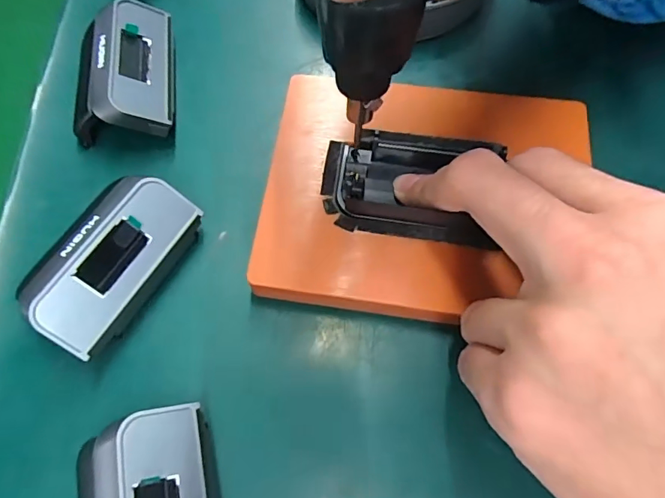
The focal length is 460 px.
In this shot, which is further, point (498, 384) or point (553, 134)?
point (553, 134)

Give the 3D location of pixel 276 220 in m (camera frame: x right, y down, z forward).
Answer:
(-0.024, -0.012, 0.195)

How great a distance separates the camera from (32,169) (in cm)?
21.3

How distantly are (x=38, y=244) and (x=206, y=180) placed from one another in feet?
0.264

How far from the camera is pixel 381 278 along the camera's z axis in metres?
0.185

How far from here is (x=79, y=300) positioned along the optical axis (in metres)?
0.171

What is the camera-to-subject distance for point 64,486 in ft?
0.532

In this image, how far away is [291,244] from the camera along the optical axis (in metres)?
0.189

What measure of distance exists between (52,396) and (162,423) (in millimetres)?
55

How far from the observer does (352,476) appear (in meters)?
0.174

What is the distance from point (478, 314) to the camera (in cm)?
15.7

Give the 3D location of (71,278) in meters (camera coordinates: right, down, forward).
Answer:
(-0.100, 0.011, 0.171)

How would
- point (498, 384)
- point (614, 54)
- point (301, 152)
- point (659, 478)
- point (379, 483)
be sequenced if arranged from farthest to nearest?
point (614, 54), point (301, 152), point (379, 483), point (498, 384), point (659, 478)

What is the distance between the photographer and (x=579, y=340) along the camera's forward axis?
11.6 cm

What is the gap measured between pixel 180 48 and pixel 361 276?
0.564 feet

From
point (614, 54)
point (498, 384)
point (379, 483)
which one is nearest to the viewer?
point (498, 384)

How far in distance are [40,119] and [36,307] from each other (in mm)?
113

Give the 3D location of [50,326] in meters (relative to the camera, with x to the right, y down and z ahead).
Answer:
(-0.104, 0.029, 0.164)

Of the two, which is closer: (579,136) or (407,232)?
(407,232)

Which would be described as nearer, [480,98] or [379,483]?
[379,483]

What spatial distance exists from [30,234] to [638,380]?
226 millimetres

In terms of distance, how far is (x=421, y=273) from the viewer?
18.5 cm

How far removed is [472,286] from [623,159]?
0.105 m
